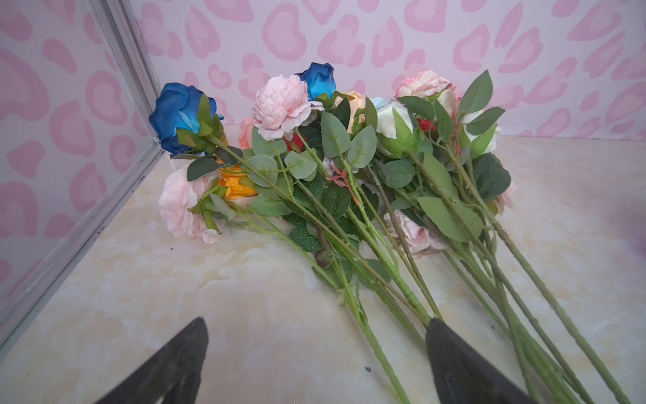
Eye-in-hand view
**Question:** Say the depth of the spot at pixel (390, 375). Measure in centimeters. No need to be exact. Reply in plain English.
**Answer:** Its depth is about 15cm.

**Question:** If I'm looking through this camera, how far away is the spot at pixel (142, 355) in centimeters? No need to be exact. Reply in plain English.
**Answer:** I'd estimate 17cm.

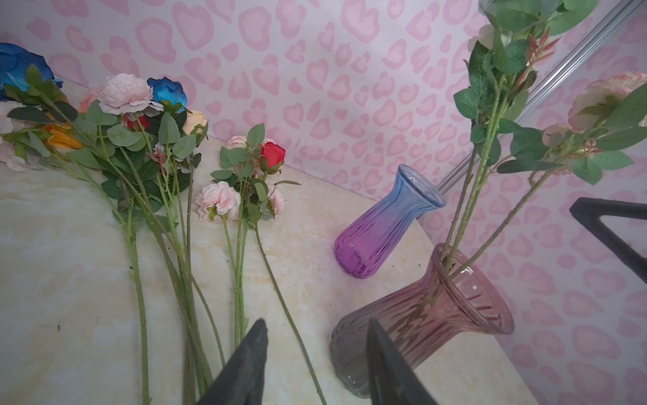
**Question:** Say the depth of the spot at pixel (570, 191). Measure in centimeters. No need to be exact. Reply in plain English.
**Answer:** Its depth is about 61cm.

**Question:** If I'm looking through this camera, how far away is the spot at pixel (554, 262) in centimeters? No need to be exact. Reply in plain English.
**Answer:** I'd estimate 60cm.

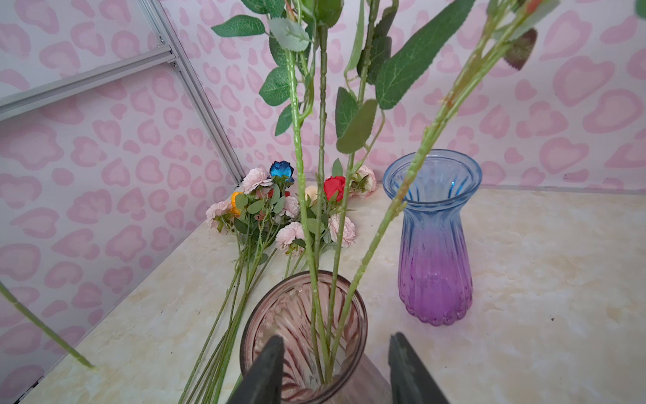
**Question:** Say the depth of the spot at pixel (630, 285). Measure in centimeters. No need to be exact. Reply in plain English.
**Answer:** Its depth is about 33cm.

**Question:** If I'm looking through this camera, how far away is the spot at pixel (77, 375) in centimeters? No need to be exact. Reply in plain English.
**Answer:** I'd estimate 48cm.

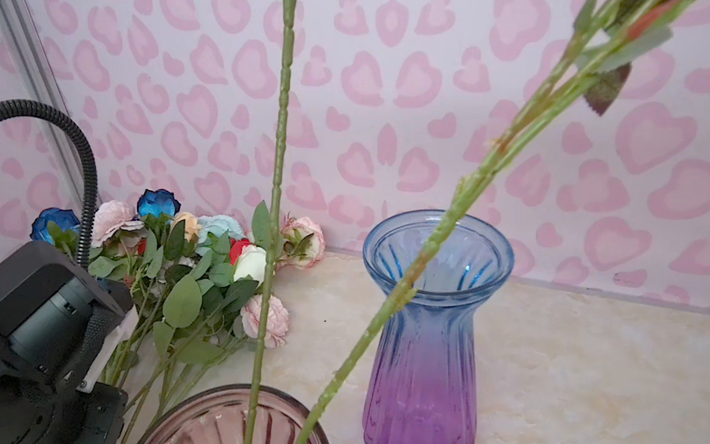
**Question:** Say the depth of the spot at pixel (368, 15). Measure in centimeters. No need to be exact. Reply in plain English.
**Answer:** Its depth is about 57cm.

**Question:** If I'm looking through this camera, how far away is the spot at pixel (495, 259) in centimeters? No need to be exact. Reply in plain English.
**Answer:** I'd estimate 31cm.

